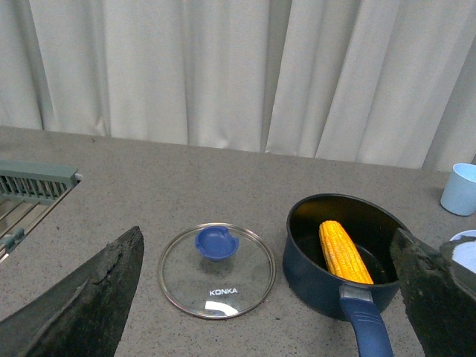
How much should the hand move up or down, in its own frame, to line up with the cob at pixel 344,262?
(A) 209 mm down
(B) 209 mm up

(A) 209 mm down

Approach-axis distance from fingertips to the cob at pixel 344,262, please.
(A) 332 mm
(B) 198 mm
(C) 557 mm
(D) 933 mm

(B) 198 mm

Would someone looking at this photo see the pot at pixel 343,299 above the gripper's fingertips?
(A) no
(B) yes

(A) no

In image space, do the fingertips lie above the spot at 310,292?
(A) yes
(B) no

(A) yes

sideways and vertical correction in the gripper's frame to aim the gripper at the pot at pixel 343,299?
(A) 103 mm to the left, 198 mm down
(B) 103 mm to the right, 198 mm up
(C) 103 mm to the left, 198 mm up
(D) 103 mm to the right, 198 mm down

(D) 103 mm to the right, 198 mm down

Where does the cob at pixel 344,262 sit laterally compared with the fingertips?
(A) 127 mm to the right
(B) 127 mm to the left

(A) 127 mm to the right

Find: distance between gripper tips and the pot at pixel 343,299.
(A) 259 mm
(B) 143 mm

(A) 259 mm

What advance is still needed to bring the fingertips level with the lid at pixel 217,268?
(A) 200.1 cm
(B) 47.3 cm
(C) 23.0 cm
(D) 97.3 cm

(C) 23.0 cm

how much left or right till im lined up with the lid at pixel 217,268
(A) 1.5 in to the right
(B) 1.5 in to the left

(B) 1.5 in to the left

